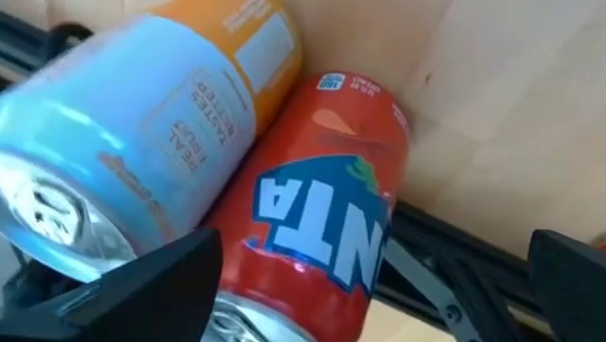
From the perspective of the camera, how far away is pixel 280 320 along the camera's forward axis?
0.122 meters

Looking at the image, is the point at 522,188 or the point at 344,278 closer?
the point at 344,278

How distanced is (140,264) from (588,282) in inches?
3.45

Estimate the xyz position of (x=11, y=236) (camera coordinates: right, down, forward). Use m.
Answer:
(-0.089, 0.020, 0.132)

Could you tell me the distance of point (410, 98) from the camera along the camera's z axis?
0.657 ft

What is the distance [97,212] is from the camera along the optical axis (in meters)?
0.110

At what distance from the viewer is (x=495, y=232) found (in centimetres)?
23.8

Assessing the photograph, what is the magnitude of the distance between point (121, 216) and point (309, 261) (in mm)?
54

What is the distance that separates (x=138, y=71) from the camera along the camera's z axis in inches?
4.92

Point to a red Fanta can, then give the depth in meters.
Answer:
[317, 231], 0.135 meters

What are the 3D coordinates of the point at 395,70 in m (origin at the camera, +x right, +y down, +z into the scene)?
(0.043, -0.046, 0.193)

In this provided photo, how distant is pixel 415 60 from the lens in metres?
0.187

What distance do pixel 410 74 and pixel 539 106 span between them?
5.8cm

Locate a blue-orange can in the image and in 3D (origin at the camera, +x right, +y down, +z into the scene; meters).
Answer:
[143, 113], at (-0.044, -0.016, 0.119)

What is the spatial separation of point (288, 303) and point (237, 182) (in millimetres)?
51

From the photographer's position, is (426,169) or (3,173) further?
(426,169)

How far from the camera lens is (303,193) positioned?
0.143 m

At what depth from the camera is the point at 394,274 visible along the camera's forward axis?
254mm
